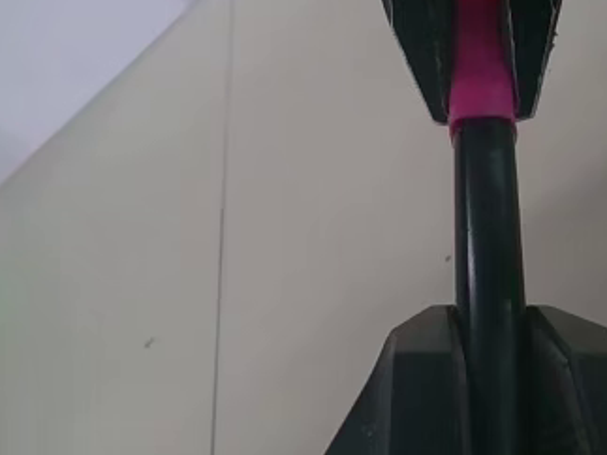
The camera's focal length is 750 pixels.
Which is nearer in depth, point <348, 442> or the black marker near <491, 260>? point <348, 442>
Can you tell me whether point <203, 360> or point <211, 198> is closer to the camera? point <203, 360>
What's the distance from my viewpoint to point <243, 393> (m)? 0.305
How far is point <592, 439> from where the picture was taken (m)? 0.062
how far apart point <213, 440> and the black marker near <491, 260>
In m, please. 0.234
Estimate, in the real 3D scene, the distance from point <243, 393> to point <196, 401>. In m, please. 0.033
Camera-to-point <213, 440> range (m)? 0.303
